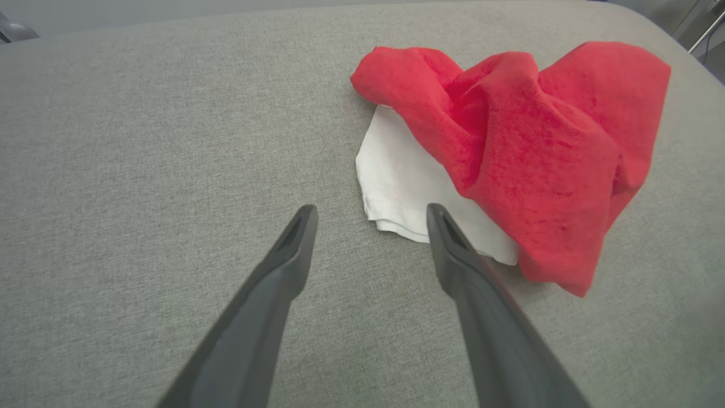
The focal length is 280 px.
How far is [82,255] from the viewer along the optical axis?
16.3cm

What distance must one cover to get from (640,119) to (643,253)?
0.131 metres

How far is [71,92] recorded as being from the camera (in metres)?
0.219

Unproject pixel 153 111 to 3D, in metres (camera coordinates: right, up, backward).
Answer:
(-0.165, 0.067, -0.214)

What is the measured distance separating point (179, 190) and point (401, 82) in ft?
0.554

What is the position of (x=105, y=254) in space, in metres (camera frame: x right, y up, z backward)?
(-0.159, -0.037, -0.165)

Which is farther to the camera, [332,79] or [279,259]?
[332,79]

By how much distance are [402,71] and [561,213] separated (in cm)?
13.1

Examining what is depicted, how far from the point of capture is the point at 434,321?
17.2cm

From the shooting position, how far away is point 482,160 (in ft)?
0.488

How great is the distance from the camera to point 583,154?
4.90 inches

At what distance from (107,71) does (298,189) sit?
211 mm

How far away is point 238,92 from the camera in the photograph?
0.232 meters

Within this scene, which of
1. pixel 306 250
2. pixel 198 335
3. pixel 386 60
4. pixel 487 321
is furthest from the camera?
pixel 386 60

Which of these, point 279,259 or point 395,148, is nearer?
point 279,259

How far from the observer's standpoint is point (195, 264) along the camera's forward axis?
16.9cm

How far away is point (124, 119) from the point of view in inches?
8.23
